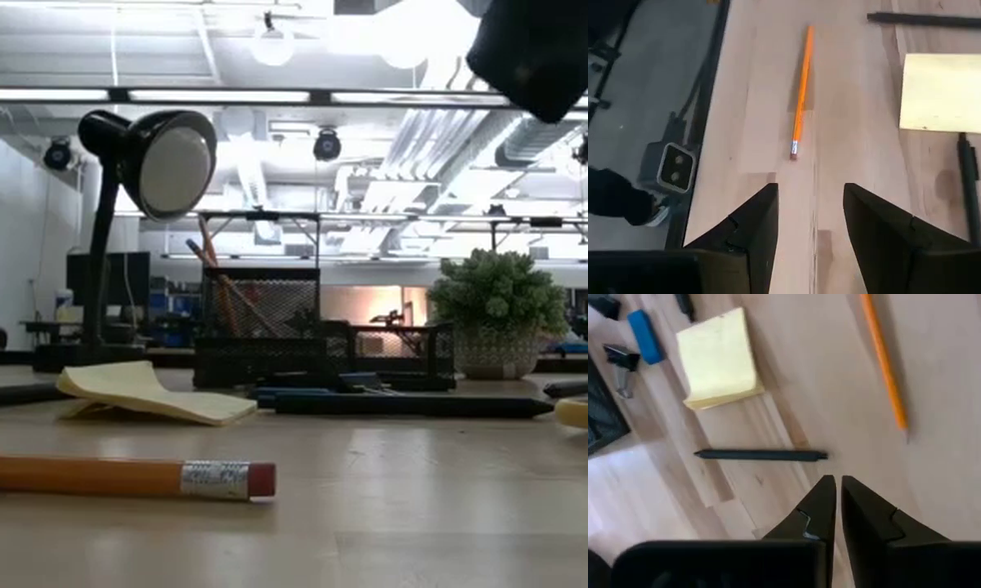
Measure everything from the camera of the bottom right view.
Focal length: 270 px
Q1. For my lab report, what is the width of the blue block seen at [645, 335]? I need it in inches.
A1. About 0.8 inches.

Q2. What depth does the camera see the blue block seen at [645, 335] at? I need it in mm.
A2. About 260 millimeters.

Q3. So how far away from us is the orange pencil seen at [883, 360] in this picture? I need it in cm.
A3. About 20.8 centimeters.

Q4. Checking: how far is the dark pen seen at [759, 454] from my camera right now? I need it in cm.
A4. About 25.9 centimeters.

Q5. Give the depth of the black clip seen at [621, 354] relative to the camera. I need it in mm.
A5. About 268 millimeters.

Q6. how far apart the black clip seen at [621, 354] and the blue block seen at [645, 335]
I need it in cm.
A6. About 3.5 centimeters.

